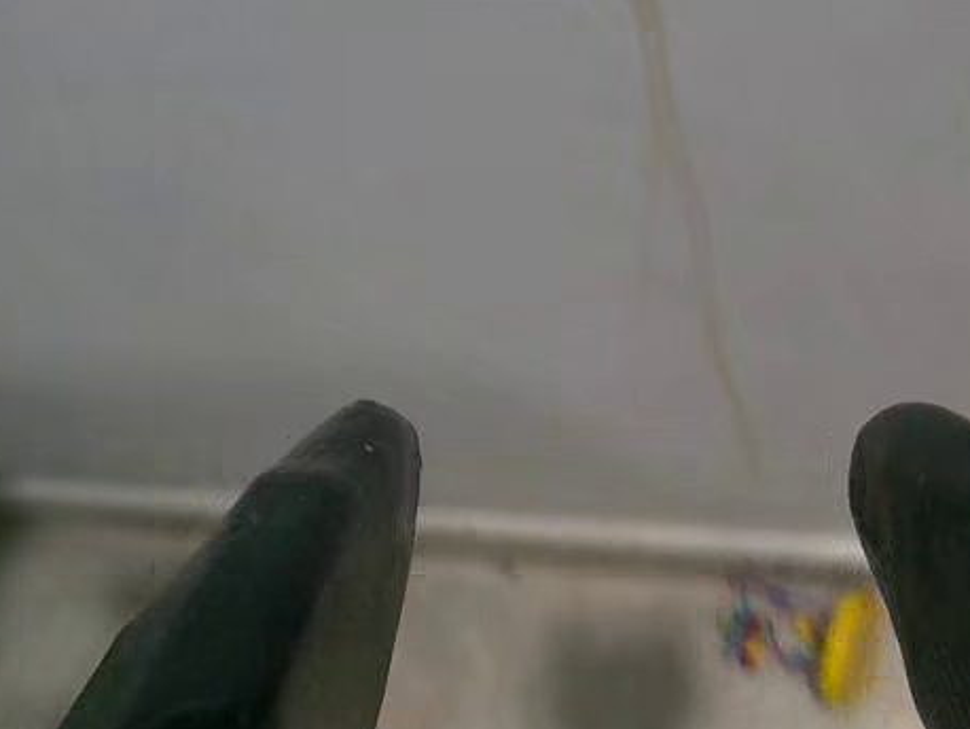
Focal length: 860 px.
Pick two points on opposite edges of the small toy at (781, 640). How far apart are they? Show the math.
Physical span ≈ 12.7 cm
Edge pixels: (721, 634), (873, 650)
Span in the image = √((873 − 721)² + (650 − 634)²) = 153 px
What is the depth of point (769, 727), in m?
0.684
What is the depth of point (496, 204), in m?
0.351
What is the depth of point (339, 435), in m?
0.090
